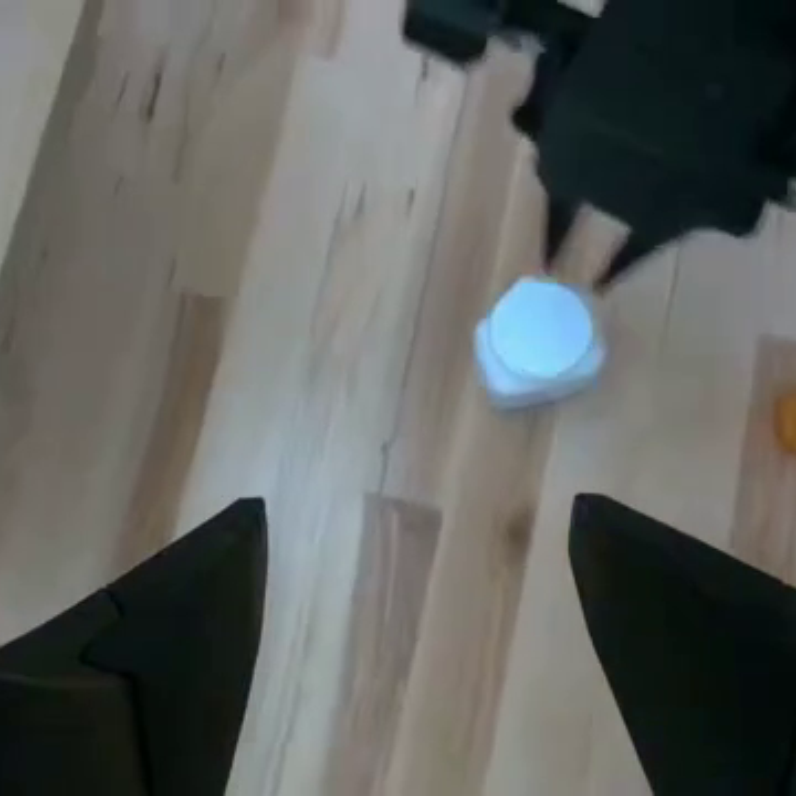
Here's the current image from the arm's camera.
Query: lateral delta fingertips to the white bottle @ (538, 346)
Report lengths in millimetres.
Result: right: 62 mm
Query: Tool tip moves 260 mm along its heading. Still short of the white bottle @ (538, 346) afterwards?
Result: no
